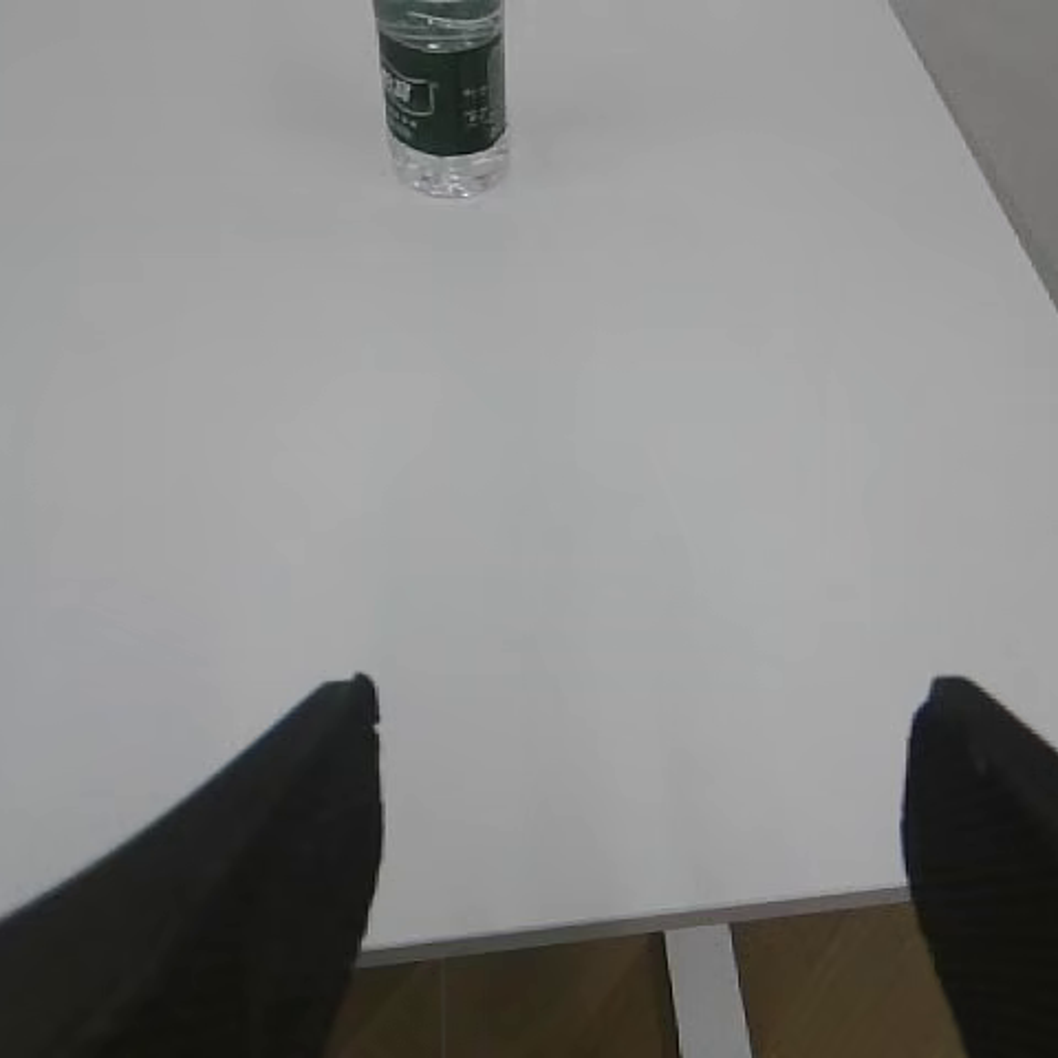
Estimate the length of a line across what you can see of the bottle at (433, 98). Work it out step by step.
Physical size ≈ 5.5 cm
Opposite edges: (387, 100), (504, 96)
Size in pixels = √((504 - 387)² + (100 - 96)²) = 117 px
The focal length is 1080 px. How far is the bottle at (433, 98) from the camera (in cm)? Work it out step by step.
Depth = focal length · physical size / size in pixels = 1080 · 5.5 / 117 = 50.8 cm
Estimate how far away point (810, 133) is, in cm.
61.2
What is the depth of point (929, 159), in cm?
60.5
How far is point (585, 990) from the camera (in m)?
1.03
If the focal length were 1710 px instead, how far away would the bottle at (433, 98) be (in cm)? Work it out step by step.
Depth = focal length · physical size / size in pixels = 1710 · 5.5 / 117 = 80.4 cm
